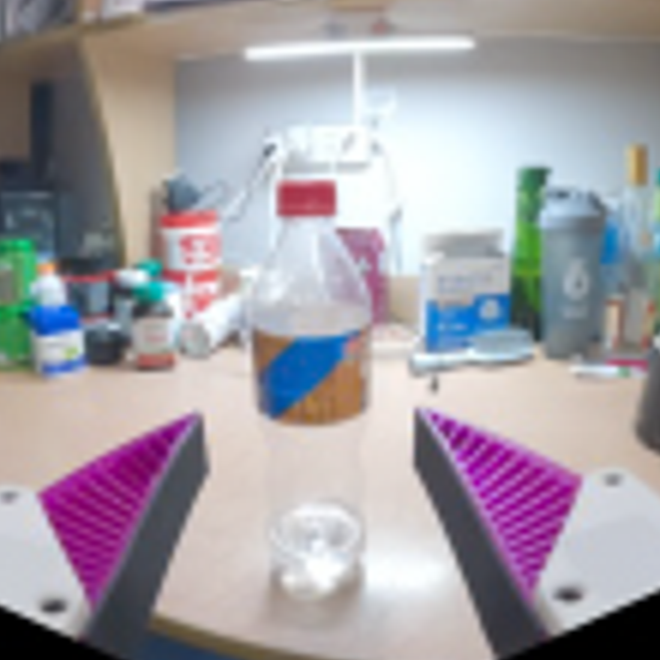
Query: camera to the surface at (525, 153) distance pls
Answer in centimetres. Answer in JSON.
Result: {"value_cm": 88.3}
Query: Determine whether the surface at (27, 135) or the surface at (423, 351) is closer to the camera. Answer in JSON.
Result: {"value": "surface at (423, 351)"}
Query: quick q: the surface at (159, 69) under 100 centimetres from the cam? Answer in JSON.
Result: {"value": true}
